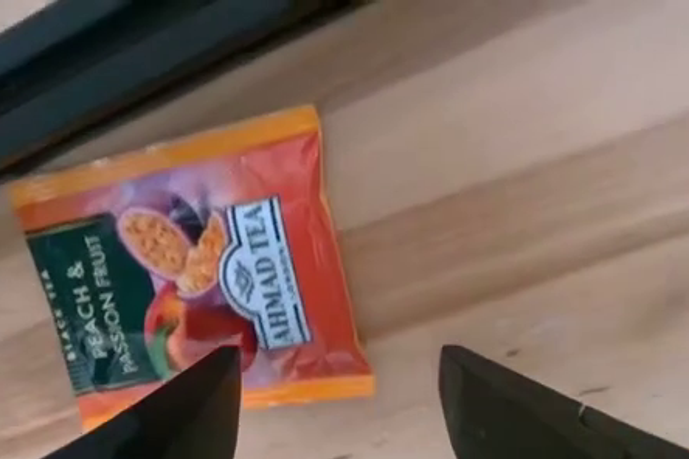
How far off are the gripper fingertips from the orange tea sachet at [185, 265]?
About 4.3 cm.

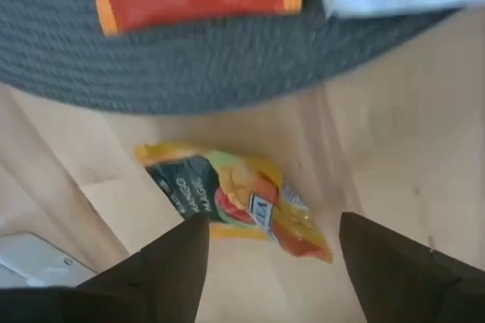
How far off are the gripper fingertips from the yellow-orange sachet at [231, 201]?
About 2.4 cm.

